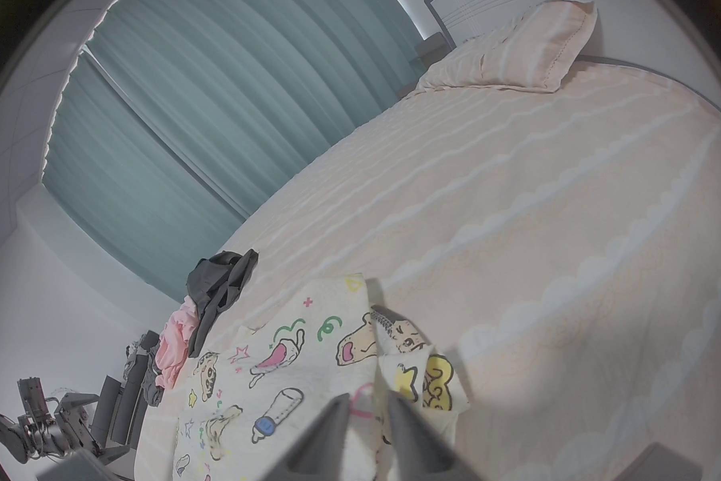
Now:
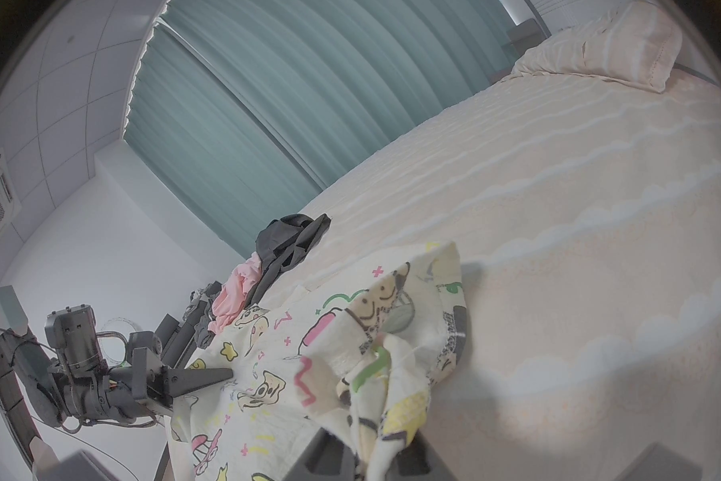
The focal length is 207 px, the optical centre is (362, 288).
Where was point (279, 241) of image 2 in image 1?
[210, 282]
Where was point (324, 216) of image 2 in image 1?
[251, 251]
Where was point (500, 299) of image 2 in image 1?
[398, 312]
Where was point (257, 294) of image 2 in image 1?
[198, 340]
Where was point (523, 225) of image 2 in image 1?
[413, 248]
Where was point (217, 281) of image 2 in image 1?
[151, 331]
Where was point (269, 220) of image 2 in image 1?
[197, 260]
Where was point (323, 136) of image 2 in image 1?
[241, 164]
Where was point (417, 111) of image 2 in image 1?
[330, 130]
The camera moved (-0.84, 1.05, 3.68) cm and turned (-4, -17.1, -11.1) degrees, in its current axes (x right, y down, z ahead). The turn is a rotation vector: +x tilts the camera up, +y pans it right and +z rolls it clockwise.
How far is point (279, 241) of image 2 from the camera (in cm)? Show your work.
Match in image 1: (210, 282)
Lens distortion: too large to triangulate
Depth ≈ 49.6 cm
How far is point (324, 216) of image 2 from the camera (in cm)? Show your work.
Match in image 1: (251, 251)
Lens distortion: too large to triangulate
Depth ≈ 45.8 cm
